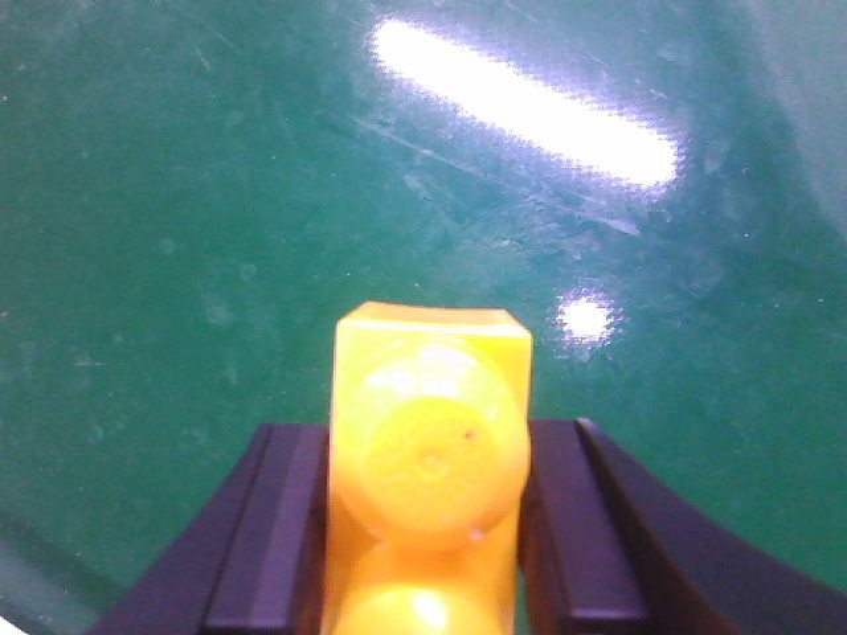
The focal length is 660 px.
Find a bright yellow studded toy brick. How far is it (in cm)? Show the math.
Location: (430, 386)
Endpoints: (330, 468), (526, 476)
Span in pixels = sqrt((526 - 330)^2 + (476 - 468)^2) = 196 px
Real span ≈ 3.0 cm
Distance = focal length * real span / span in pixels = 660 * 3.0 / 196 = 10.1 cm
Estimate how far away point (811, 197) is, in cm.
33.2
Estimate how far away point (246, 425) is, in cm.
29.6
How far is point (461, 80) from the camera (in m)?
0.346
